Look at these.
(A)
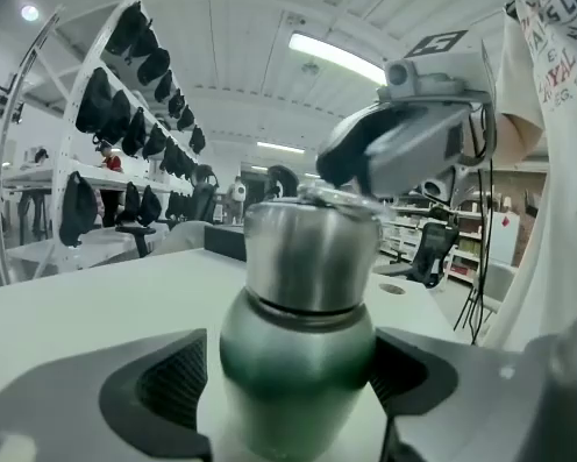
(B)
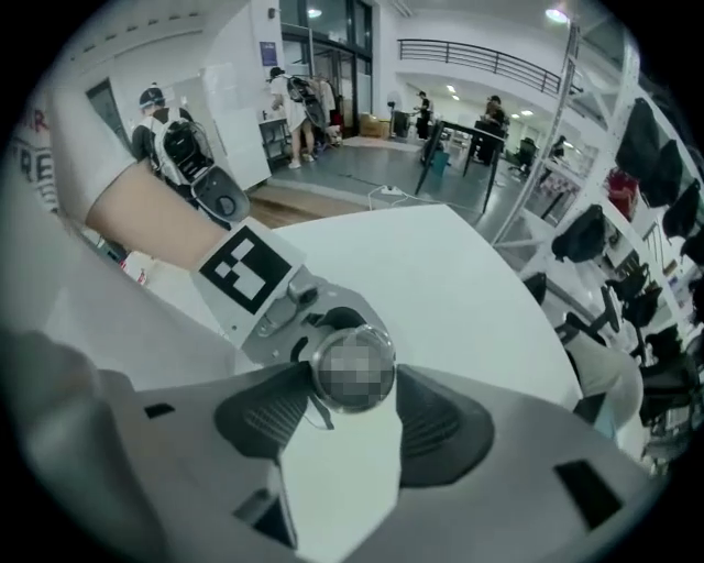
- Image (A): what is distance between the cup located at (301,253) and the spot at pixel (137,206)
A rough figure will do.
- Close to 116 centimetres.
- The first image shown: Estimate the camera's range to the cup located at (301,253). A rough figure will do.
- Roughly 7 centimetres.
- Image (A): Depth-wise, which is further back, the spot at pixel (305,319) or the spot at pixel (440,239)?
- The spot at pixel (440,239) is more distant.
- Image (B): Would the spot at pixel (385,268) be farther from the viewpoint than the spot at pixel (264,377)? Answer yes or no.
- Yes.
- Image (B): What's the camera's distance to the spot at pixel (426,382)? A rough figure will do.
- Maybe 8 centimetres.
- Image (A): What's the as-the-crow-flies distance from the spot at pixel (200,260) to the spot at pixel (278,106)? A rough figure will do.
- Around 348 centimetres, point to point.
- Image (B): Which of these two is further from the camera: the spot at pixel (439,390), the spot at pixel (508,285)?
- The more distant is the spot at pixel (508,285).
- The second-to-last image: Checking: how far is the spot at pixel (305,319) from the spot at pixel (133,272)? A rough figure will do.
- Close to 37 centimetres.
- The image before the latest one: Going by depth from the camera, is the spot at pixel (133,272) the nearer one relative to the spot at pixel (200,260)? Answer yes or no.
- Yes.
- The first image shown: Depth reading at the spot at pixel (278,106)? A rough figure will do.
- Roughly 292 centimetres from the viewpoint.
